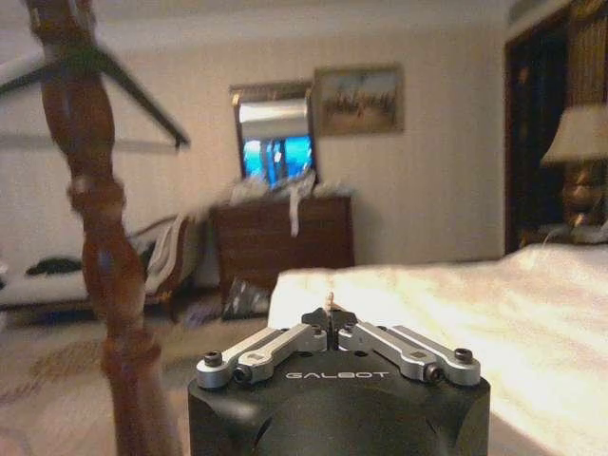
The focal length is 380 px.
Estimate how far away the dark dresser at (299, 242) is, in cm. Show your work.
True size ≈ 114.7 cm
Edge pixels: (217, 253), (352, 235)
Size in pixels = √((352 − 217)² + (253 − 235)²) = 136 px
Distance = focal length × true size ÷ size in pixels = 380 × 114.7 ÷ 136 = 320.5 cm
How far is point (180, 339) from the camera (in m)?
2.676
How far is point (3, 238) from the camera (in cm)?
357.6
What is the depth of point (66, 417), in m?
1.839
